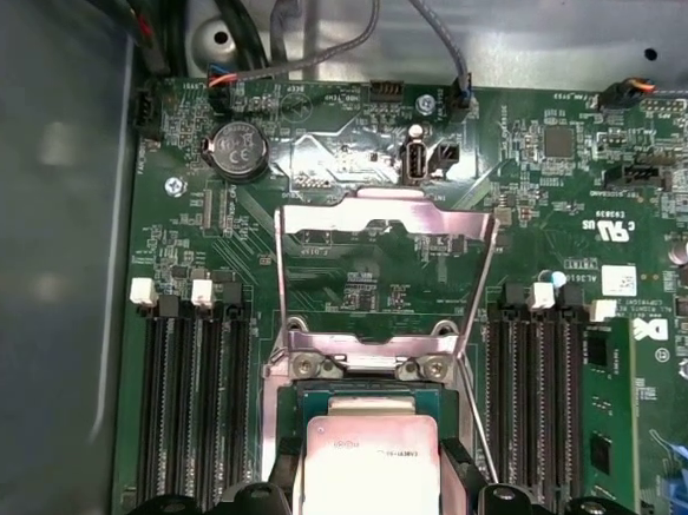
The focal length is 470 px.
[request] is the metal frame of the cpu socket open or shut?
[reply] the metal frame is swung open.
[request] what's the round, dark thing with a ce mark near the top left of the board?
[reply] it's a coin cell battery.
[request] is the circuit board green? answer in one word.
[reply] yes
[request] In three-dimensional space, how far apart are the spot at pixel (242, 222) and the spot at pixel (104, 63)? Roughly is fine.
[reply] Around 3 in
